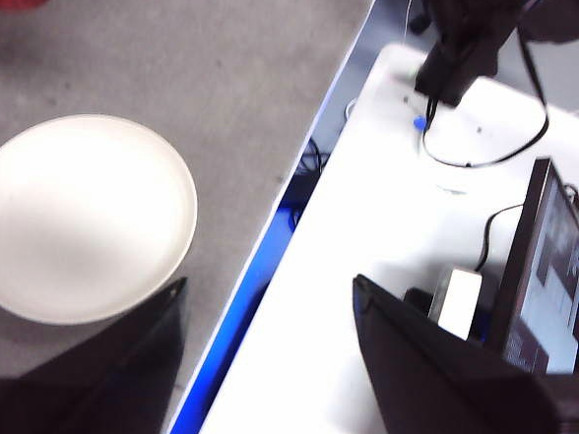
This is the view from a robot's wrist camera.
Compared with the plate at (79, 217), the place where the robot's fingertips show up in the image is lower.
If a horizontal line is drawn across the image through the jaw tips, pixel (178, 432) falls below it.
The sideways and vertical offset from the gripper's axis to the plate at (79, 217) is 7.0 inches to the left and 3.5 inches down.
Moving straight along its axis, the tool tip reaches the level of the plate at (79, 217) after 10.7 inches.
